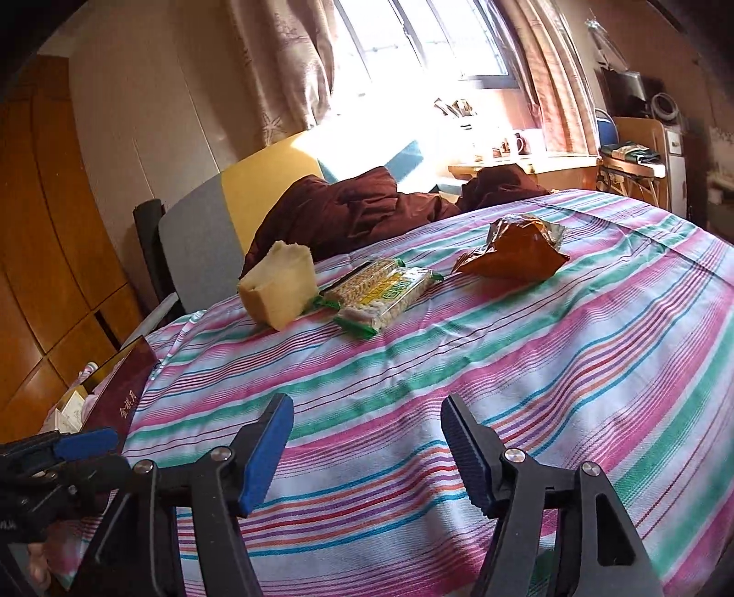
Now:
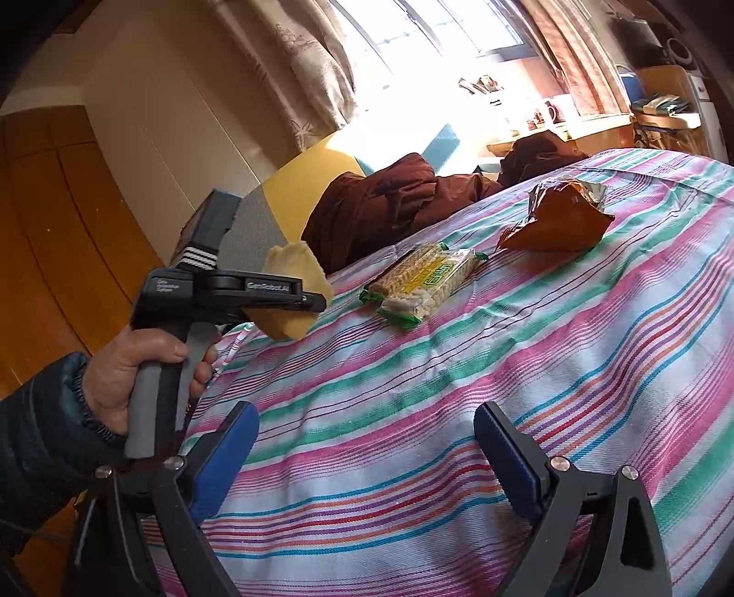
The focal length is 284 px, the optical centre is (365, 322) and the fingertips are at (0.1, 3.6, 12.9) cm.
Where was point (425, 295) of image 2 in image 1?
[383, 308]
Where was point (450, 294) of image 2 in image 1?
[405, 309]
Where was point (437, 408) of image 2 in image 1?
[398, 414]
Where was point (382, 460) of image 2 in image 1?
[347, 461]
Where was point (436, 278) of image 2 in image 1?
[394, 293]
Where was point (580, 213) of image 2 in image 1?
[537, 249]
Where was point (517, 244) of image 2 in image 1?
[472, 269]
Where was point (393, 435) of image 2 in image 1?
[356, 438]
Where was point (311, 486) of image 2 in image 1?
[277, 486]
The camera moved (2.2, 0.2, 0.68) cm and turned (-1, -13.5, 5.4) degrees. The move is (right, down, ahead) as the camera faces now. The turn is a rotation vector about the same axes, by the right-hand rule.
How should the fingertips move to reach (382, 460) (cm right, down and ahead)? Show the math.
Same point in image 1: (347, 461)
Lens distortion: small
Without the rotation = (347, 461) rotated by (1, 13.5, -5.4) degrees = (427, 455)
Shift in x = 427 - 382 = 45 px
Pixels from centre = 427 - 365 = 62 px
Depth = (focal length · move right - pixels from centre · move ahead) / shift = (284 · 2.2 - 62 · 0.68) / 45 = (624.8 - 42.16) / 45 = 582.64 / 45 = 12.9 cm
Right of the camera ≈ 0.8 cm
Down from the camera ≈ 6.8 cm
Offset = (right, down, depth) - fingertips = (0.8, 6.8, 12.9) - (0.1, 3.6, 12.9) = (0.7, 3.2, 0.0) cm
Would closing now pinch that exact spot? no
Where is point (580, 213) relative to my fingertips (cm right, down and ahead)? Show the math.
Same point in image 1: (537, 249)
Lens distortion: too large to triangulate
Depth ≈ 15.9 cm
Right of the camera ≈ 16.6 cm
Down from the camera ≈ -8.5 cm
Offset = (right, down, depth) - fingertips = (16.6, -8.5, 15.9) - (0.1, 3.6, 12.9) = (16.5, -12.1, 3.0) cm
Would closing now pinch that exact spot? no
